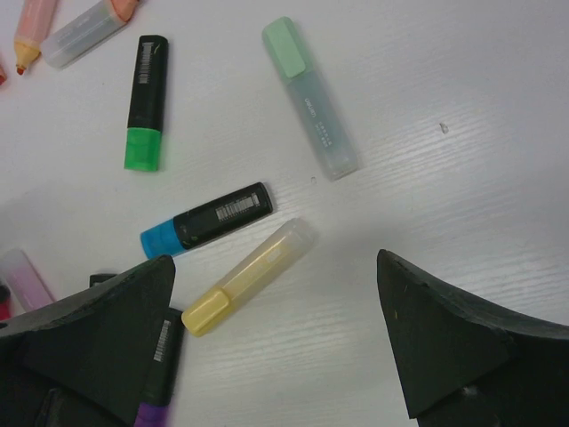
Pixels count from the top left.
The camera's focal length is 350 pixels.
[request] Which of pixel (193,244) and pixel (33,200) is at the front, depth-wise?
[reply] pixel (193,244)
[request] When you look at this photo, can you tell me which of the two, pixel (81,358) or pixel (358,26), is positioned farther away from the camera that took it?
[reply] pixel (358,26)
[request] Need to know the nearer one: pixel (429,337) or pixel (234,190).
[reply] pixel (429,337)
